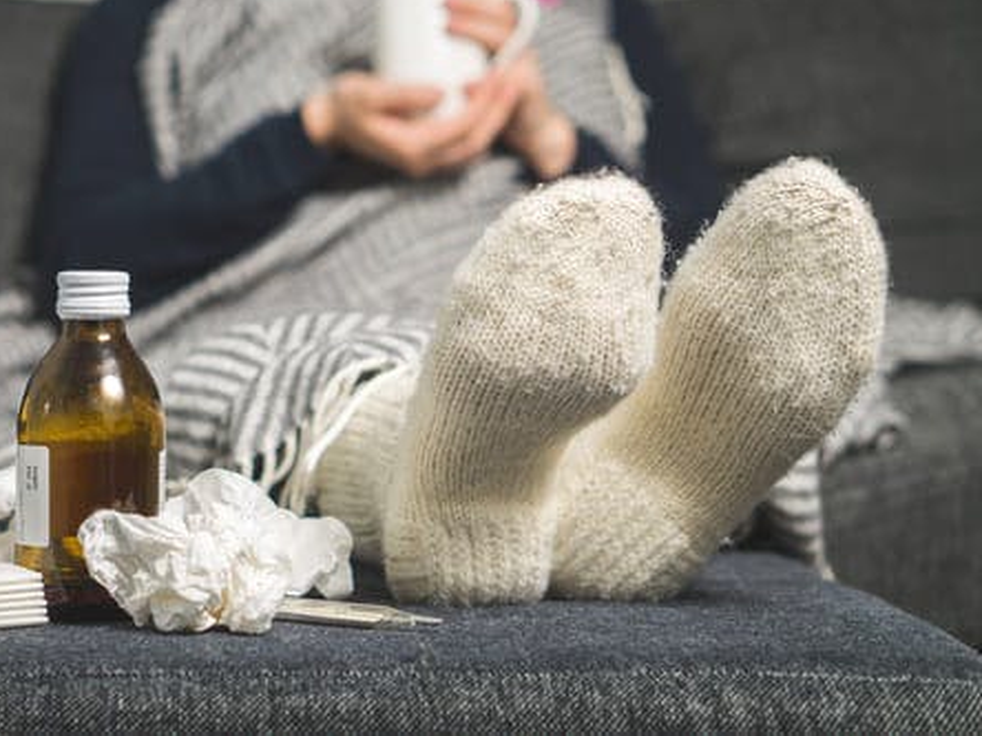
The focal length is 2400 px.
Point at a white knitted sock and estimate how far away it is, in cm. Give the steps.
Position in the image: (726, 385)
Edges: (589, 593), (850, 191)
Size in pixels = sqrt((850 - 589)^2 + (593 - 191)^2) = 479 px
Real size: about 21.3 cm
Distance from the camera = focal length * real size / size in pixels = 2400 * 21.3 / 479 = 106.7 cm
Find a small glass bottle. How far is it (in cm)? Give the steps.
Position in the image: (87, 440)
Edges: (65, 617), (105, 272)
Size in pixels = sqrt((105 - 65)^2 + (617 - 272)^2) = 347 px
Real size: about 14.6 cm
Distance from the camera = focal length * real size / size in pixels = 2400 * 14.6 / 347 = 101.0 cm
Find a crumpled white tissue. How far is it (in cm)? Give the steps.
Position in the image: (215, 558)
Edges: (85, 558), (350, 553)
Size in pixels = sqrt((350 - 85)^2 + (558 - 553)^2) = 265 px
Real size: about 11.0 cm
Distance from the camera = focal length * real size / size in pixels = 2400 * 11.0 / 265 = 99.6 cm
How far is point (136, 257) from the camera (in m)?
1.577
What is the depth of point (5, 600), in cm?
98.2
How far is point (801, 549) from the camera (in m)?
1.254
